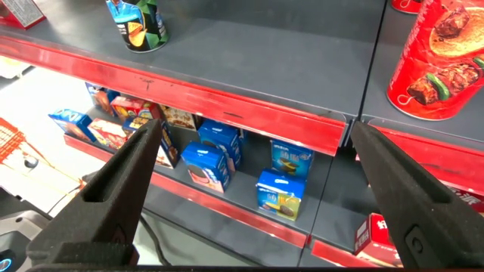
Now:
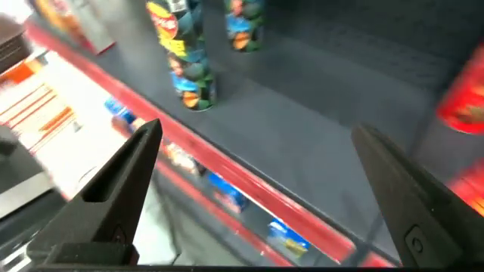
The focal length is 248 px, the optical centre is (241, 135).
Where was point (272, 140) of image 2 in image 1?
[235, 57]
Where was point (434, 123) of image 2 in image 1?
[394, 12]
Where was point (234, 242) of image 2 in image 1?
[227, 241]
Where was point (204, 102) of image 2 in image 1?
[153, 36]
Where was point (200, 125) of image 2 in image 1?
[153, 62]
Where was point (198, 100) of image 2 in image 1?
[145, 33]
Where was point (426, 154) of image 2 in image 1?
[396, 35]
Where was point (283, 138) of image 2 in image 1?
[246, 53]
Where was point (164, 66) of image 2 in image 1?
[105, 24]
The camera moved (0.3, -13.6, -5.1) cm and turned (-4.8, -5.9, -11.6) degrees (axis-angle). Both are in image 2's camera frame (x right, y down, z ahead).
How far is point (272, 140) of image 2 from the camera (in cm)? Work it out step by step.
Same point in image 1: (235, 57)
Lens distortion: small
Without the rotation = (235, 57) rotated by (4.8, 5.9, 11.6) degrees = (279, 36)
Shift in y = 36 - 140 = -104 px
Pixels from centre = 36 - 135 = -99 px
Depth = (focal length * move down - pixels from centre * move ahead) / shift = (248 * (-13.6) - (-99) * (-5.1)) / (-104) = (-3372.8 - 504.9) / (-104) = -3877.7 / (-104) = 37.3 cm
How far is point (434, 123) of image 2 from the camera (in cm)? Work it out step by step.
Same point in image 1: (394, 12)
Lens distortion: small
Without the rotation = (394, 12) rotated by (4.8, 5.9, 11.6) degrees = (467, 15)
Shift in y = 15 - 123 = -108 px
Pixels from centre = 15 - 135 = -120 px
Depth = (focal length * move down - pixels from centre * move ahead) / shift = (248 * (-13.6) - (-120) * (-5.1)) / (-108) = (-3372.8 - 612) / (-108) = -3984.8 / (-108) = 36.9 cm
